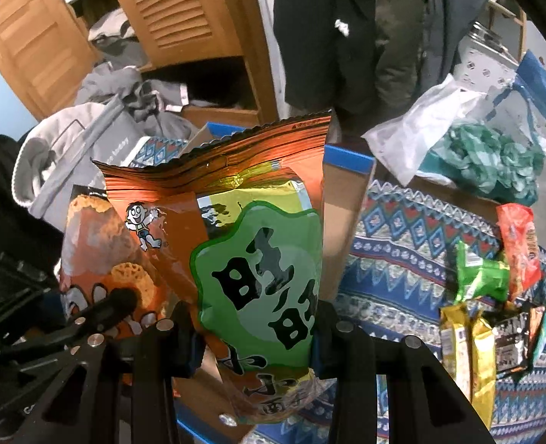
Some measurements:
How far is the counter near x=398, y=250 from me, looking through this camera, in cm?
26.2
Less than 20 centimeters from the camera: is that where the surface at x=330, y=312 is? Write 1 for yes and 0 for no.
1
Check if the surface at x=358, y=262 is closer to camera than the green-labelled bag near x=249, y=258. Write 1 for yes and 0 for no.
0
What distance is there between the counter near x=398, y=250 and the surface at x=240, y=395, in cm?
24.9
